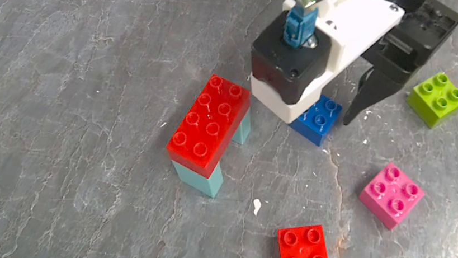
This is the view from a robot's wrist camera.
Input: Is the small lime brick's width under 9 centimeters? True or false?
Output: true
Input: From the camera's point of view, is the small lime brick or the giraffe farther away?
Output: the small lime brick
